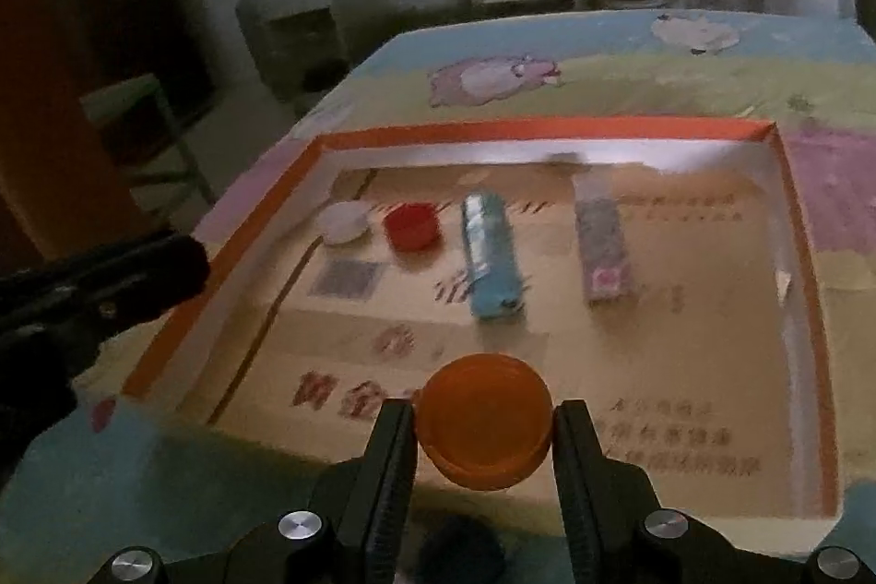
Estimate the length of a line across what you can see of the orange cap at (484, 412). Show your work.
Real span ≈ 3.1 cm
Edges: (484, 352), (484, 490)
Apparent span = 490 - 352 = 138 px
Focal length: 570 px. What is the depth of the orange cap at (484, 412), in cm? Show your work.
Depth = focal length * real span / apparent span = 570 * 3.1 / 138 = 12.8 cm
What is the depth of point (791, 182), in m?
0.246
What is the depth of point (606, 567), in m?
0.073
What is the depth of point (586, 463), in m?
0.096
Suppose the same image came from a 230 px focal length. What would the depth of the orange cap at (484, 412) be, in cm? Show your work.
Depth = focal length * real span / apparent span = 230 * 3.1 / 138 = 5.2 cm
